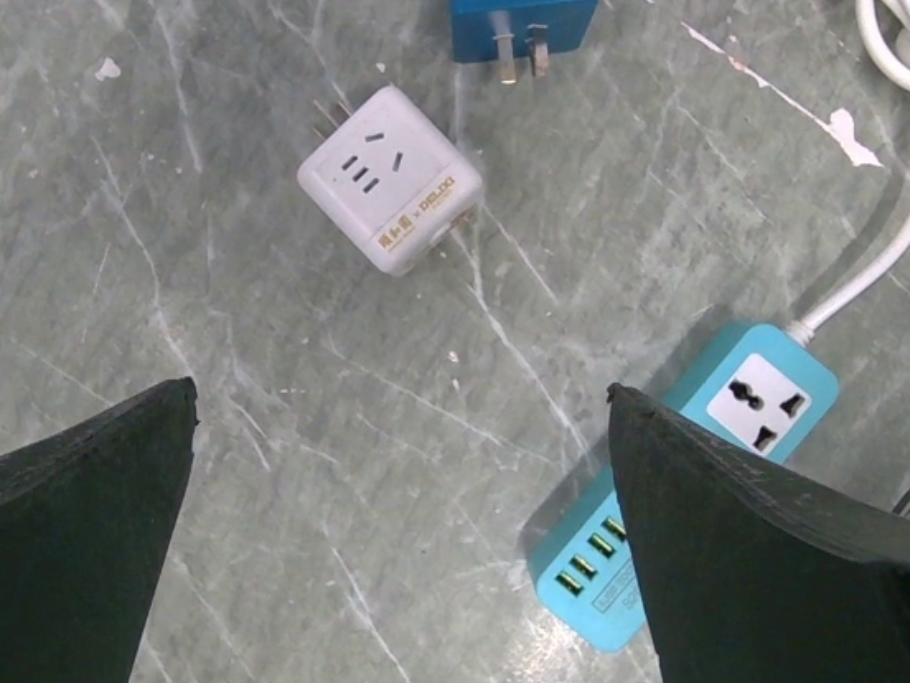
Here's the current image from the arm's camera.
(1) Suppose the white cube socket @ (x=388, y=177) stays put and the teal power strip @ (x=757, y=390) is blown away from it. Would the teal power strip drift to the right in the photo?
Solution: yes
(2) To pan the camera from the teal power strip toward the white cube socket, which way should it not turn, left or right?
Solution: right
